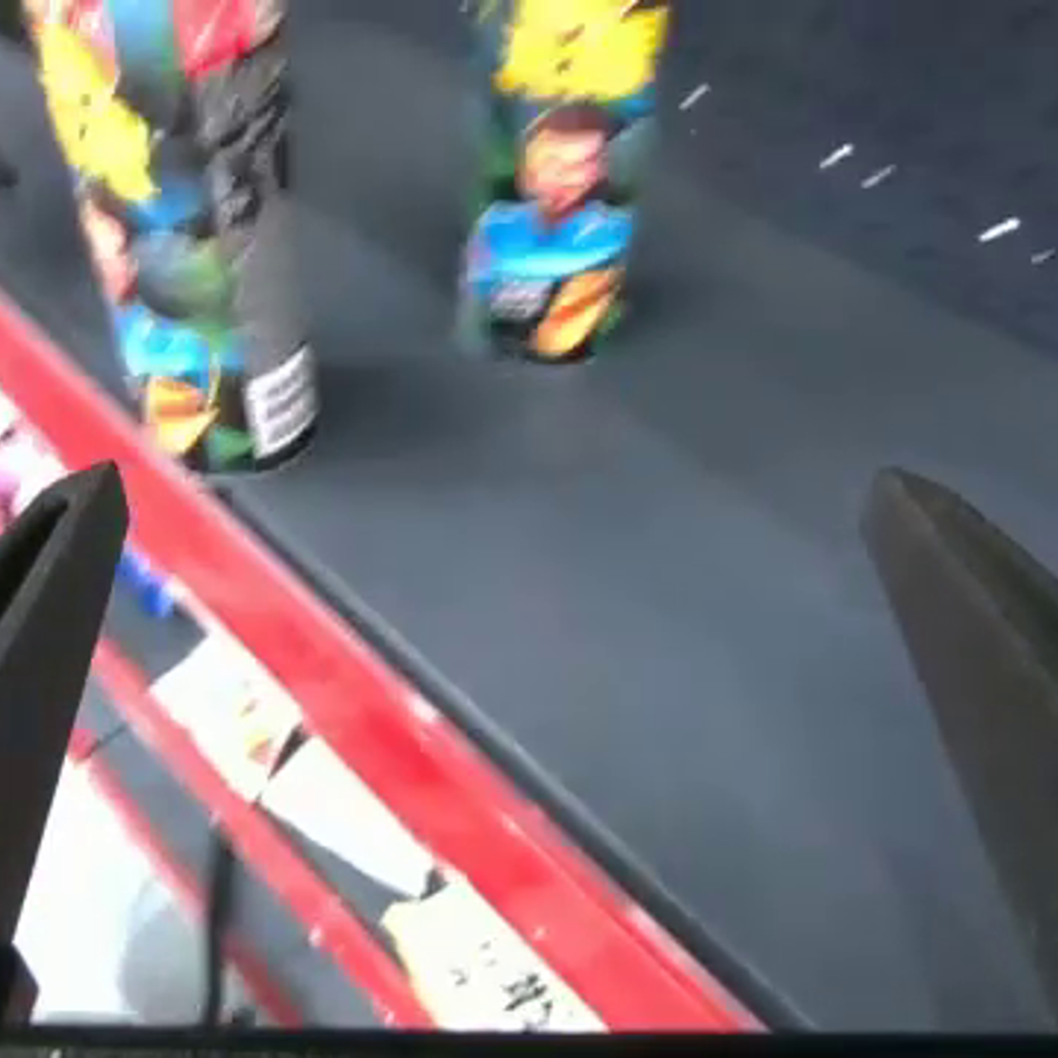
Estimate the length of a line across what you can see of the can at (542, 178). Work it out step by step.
Real span ≈ 5.2 cm
Endpoints: (479, 175), (637, 184)
Span in the image = √((637 − 479)² + (184 − 175)²) = 158 px
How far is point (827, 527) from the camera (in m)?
0.314
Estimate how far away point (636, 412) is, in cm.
34.8
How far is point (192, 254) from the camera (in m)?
0.250
